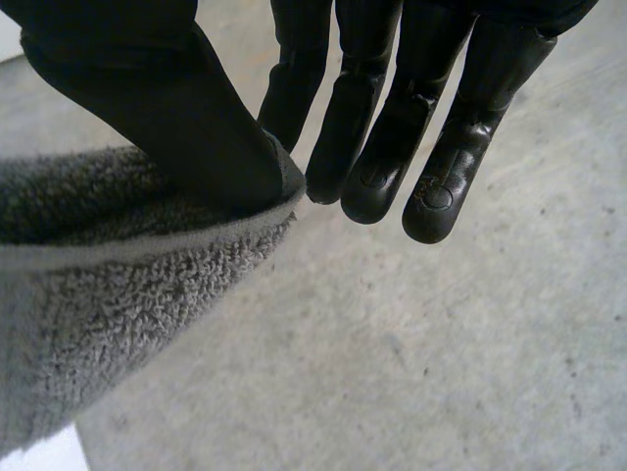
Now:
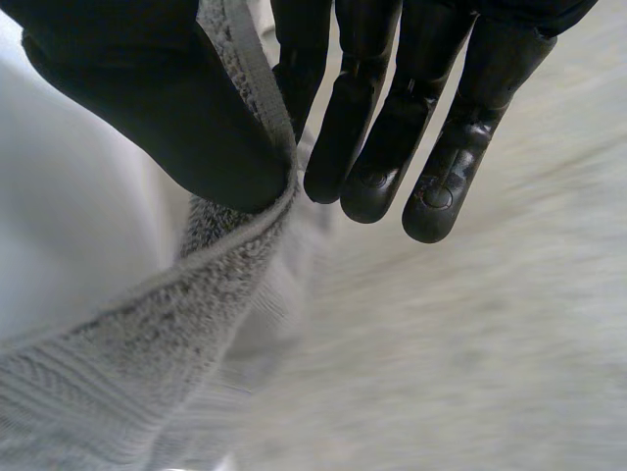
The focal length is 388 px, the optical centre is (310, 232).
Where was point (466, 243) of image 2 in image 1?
[373, 232]
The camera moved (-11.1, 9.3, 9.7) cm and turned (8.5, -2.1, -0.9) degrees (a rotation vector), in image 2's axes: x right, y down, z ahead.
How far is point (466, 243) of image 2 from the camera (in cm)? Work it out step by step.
In image 1: (373, 232)
Lens distortion: small
Without the rotation = (373, 232) rotated by (-8.5, 2.1, 0.9) degrees = (388, 291)
Disparity in x = 388 - 466 = -78 px
Pixels from centre = 388 - 310 = 78 px
Depth = (focal length * move right - pixels from centre * move ahead) / disparity = (388 * (-11.1) - 78 * 9.7) / (-78) = (-4306.8 - 756.6) / (-78) = -5063.4 / (-78) = 64.9 cm
